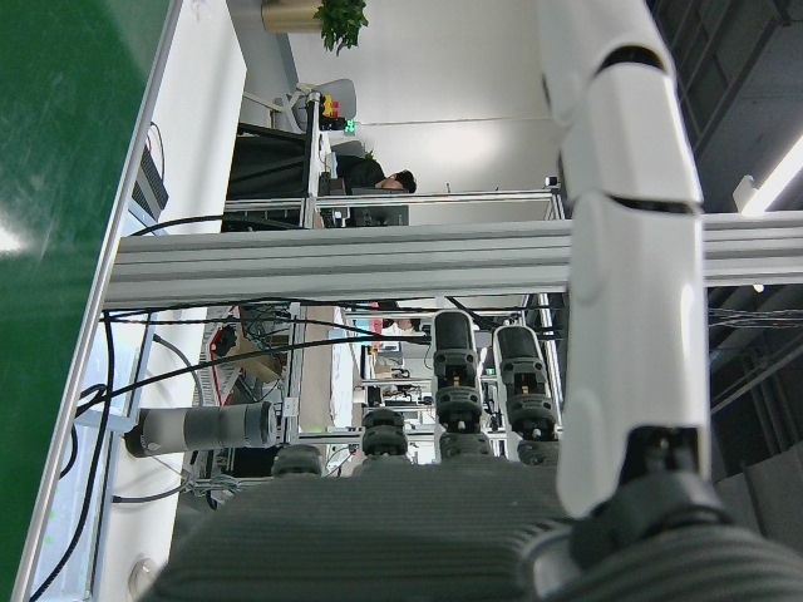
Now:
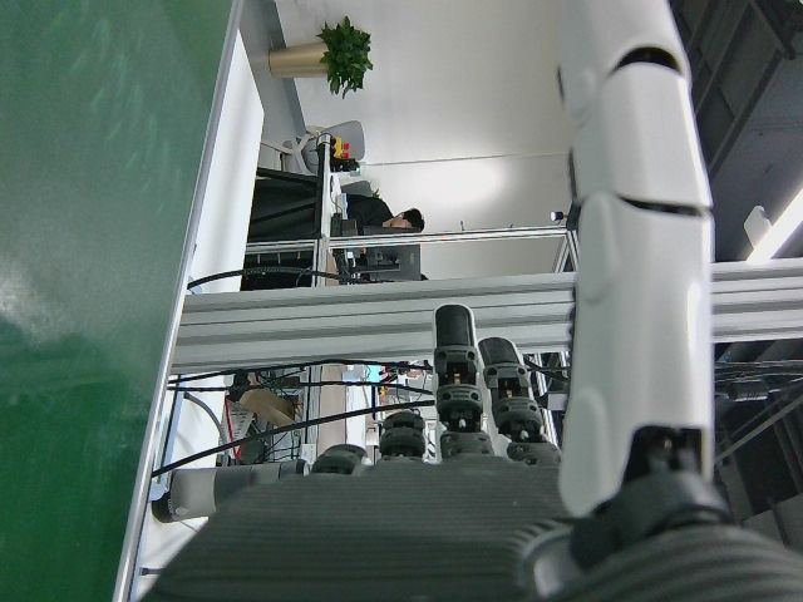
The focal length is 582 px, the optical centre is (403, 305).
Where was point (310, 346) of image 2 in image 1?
[249, 286]
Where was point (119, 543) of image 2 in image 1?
[52, 430]
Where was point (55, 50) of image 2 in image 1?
out of view
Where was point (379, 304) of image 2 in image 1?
[313, 248]
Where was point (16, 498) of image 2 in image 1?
out of view
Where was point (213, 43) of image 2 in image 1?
[157, 1]
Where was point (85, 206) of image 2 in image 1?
[15, 145]
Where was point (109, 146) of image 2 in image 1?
[40, 94]
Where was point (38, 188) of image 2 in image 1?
out of view
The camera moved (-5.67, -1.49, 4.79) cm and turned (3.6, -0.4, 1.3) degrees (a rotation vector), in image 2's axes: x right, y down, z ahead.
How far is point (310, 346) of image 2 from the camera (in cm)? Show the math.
Same point in image 1: (249, 286)
Lens distortion: small
Without the rotation = (249, 286) rotated by (-3.6, 0.4, -1.3) degrees = (253, 326)
Disparity in x = 253 - 310 = -57 px
Pixels from centre = 253 - 403 = -150 px
Depth = (focal length * move right - pixels from centre * move ahead) / disparity = (582 * (-5.67) - (-150) * 4.79) / (-57) = (-3299.94 - (-718.5)) / (-57) = -2581.44 / (-57) = 45.3 cm
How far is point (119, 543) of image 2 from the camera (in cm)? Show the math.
Same point in image 1: (52, 430)
Lens distortion: small
Without the rotation = (52, 430) rotated by (-3.6, 0.4, -1.3) degrees = (55, 476)
Disparity in y = 476 - 543 = -67 px
Pixels from centre = 476 - 305 = 171 px
Depth = (focal length * move down - pixels from centre * move ahead) / disparity = (582 * (-1.49) - 171 * 4.79) / (-67) = (-867.18 - 819.09) / (-67) = -1686.27 / (-67) = 25.2 cm
